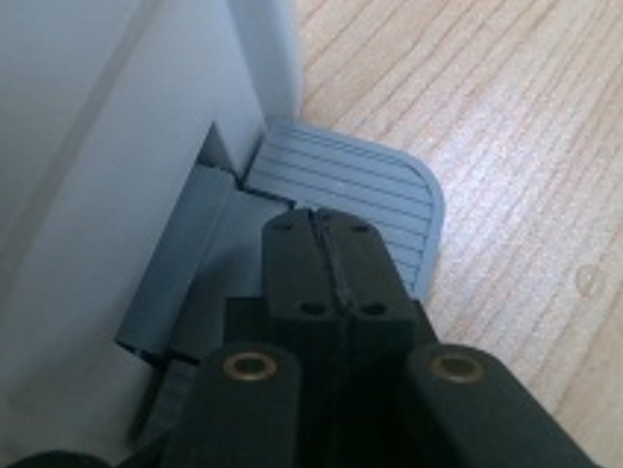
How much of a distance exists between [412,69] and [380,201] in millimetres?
39

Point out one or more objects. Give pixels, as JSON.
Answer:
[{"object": "grey pedal", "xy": [354, 189]}]

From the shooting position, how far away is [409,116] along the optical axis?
0.457 feet

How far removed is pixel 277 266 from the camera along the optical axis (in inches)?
3.40

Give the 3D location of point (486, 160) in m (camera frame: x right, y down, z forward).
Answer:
(0.035, -0.015, 0.134)

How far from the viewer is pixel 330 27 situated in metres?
0.150

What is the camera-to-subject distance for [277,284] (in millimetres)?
83

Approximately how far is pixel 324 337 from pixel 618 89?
3.77 inches

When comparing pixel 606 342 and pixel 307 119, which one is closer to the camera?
pixel 606 342

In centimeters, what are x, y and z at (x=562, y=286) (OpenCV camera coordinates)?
(4.6, 1.0, 12.2)

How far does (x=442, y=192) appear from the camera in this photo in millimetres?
126

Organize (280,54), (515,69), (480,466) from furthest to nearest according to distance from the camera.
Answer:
(515,69), (280,54), (480,466)

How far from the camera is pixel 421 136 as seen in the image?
0.137m

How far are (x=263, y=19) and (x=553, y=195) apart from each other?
0.066 meters

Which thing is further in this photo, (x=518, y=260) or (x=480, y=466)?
(x=518, y=260)

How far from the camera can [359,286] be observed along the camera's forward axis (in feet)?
0.270

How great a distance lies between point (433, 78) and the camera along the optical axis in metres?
0.143
